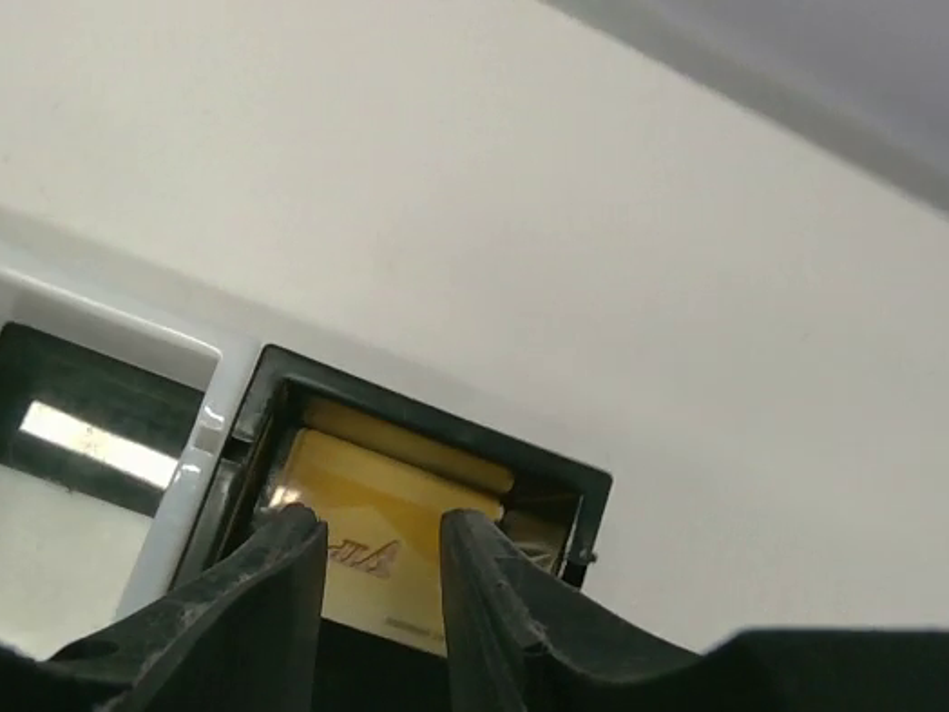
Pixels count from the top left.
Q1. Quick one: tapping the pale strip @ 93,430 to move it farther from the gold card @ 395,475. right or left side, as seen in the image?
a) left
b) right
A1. b)

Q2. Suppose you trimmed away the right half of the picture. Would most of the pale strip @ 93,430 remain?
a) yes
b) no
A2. a)

